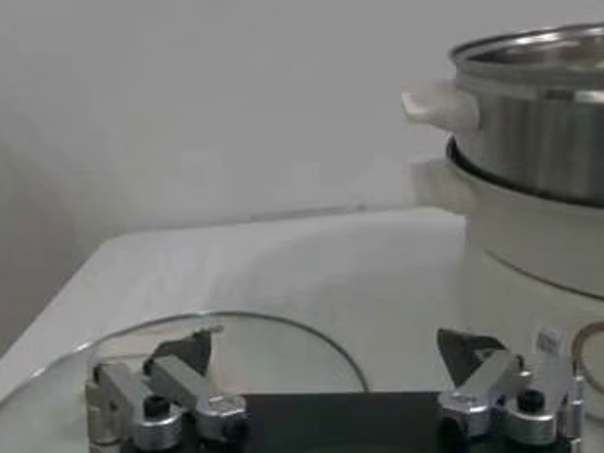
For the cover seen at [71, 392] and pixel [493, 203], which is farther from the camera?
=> the cover seen at [71, 392]
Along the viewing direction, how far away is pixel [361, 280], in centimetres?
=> approximately 56.5 centimetres
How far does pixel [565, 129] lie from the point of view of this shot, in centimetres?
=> approximately 29.6 centimetres
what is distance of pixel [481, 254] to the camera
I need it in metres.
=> approximately 0.394 metres
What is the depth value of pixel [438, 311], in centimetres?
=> approximately 50.0 centimetres
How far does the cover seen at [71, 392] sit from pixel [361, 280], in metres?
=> approximately 0.280 metres
